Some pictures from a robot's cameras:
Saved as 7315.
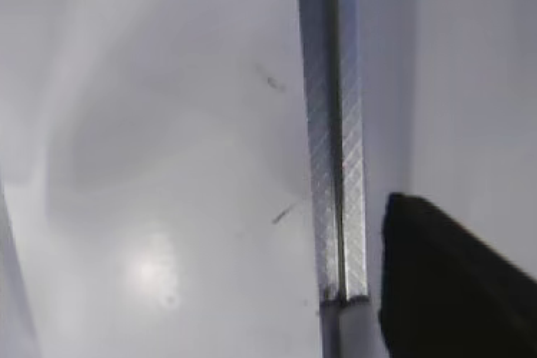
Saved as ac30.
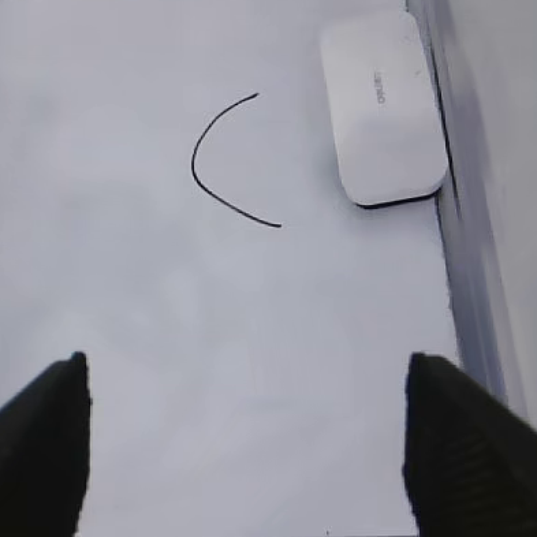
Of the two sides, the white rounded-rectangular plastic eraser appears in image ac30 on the right.
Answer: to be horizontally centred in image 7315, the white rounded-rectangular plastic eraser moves right.
